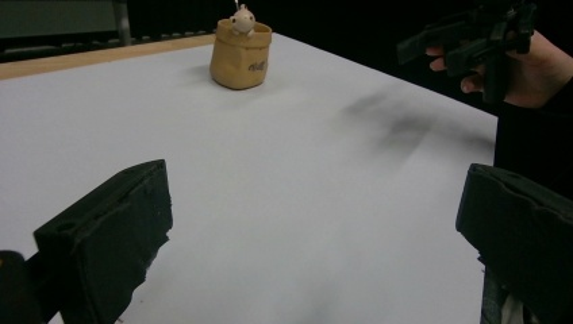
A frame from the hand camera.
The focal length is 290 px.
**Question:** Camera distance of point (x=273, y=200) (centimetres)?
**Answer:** Roughly 25.3 cm

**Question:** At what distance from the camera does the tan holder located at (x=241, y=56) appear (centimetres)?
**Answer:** Roughly 38.7 cm

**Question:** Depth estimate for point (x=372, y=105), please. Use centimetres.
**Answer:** Roughly 45.3 cm

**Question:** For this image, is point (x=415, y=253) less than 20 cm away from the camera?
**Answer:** No

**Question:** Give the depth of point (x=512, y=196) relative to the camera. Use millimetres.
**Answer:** Roughly 70 mm

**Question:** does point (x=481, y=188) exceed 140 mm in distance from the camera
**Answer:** No

